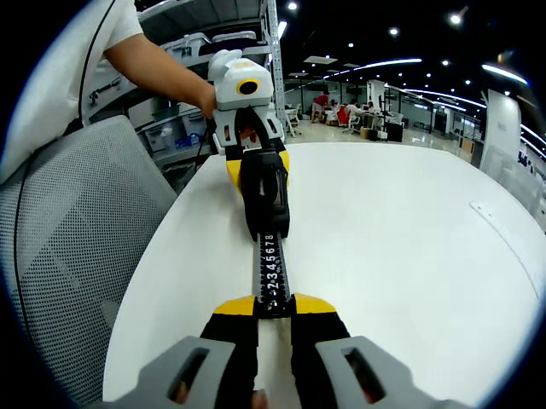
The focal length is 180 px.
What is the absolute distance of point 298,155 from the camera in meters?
0.451

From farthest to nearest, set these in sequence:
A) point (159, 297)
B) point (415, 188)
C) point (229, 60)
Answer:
point (415, 188)
point (229, 60)
point (159, 297)

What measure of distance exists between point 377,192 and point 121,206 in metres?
0.398

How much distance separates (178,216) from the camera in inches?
9.86

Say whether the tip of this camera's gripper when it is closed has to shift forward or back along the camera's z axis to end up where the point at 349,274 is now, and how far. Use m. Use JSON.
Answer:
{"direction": "forward", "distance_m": 0.021}

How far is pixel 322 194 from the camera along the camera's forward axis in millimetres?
270

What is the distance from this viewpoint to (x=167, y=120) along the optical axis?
1014mm

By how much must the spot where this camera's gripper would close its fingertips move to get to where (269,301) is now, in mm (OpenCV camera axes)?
(-9, 1, -14)

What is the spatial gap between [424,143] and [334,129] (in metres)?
2.658

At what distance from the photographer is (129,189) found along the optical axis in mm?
206

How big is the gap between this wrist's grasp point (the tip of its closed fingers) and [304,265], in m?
0.044

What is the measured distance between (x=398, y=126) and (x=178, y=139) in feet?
16.745

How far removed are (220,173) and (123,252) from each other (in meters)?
0.267

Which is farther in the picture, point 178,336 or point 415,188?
point 415,188

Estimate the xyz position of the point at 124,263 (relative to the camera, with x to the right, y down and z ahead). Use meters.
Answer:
(-0.200, 0.072, 0.168)

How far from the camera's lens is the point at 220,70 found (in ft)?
0.570

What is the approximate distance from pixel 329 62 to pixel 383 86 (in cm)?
197.4

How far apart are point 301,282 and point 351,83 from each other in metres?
6.978

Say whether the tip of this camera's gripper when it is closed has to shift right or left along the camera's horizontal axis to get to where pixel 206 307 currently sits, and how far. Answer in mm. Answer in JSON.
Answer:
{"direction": "left", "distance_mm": 63}

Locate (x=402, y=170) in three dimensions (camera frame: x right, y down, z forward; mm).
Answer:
(296, -91, 341)

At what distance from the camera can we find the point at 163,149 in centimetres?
115.2

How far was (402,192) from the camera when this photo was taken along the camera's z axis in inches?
10.30

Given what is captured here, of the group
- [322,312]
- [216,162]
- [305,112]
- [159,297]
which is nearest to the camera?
[322,312]

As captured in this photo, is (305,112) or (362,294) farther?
(305,112)

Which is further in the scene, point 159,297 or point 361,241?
point 361,241

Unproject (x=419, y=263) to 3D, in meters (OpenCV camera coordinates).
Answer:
(0.150, 0.056, 0.138)

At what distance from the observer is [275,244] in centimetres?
16.7
